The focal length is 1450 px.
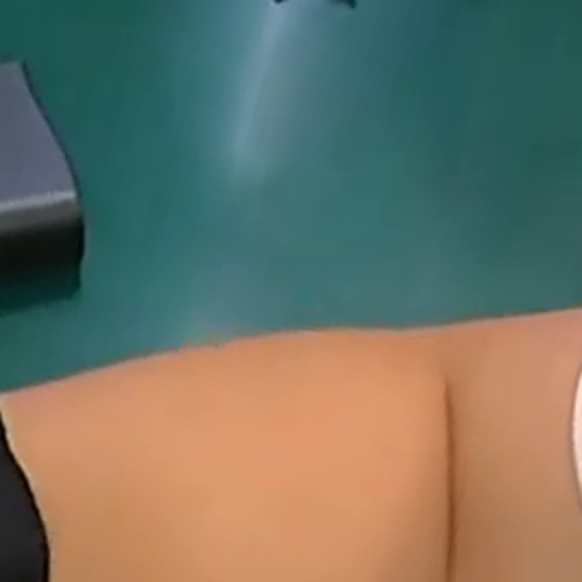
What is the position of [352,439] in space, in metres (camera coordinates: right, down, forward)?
(0.013, 0.031, 0.300)

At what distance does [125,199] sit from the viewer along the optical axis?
70.8 cm

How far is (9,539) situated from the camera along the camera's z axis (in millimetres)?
229

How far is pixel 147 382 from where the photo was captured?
29.8cm

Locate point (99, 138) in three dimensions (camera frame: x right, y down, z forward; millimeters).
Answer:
(-89, -71, 674)

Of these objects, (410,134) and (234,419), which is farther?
(410,134)

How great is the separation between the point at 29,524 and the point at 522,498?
113mm

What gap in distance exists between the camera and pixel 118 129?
0.669 meters

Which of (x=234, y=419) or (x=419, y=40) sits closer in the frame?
(x=234, y=419)

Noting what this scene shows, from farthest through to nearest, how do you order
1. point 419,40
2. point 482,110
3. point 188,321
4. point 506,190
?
point 188,321 > point 506,190 > point 482,110 > point 419,40

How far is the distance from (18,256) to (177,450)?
0.151m

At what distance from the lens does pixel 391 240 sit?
2.420 ft

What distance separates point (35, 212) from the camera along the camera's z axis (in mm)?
422

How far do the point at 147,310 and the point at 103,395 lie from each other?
1.577ft

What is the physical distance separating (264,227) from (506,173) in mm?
121

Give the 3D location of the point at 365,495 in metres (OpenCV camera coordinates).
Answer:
(0.015, 0.042, 0.301)

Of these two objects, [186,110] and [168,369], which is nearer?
[168,369]

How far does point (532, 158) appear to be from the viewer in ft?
2.242

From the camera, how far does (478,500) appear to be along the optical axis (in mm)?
303

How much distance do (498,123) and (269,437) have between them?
384 mm

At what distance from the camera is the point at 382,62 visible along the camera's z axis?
59.2 centimetres

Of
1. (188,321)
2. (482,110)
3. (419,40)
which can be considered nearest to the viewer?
(419,40)
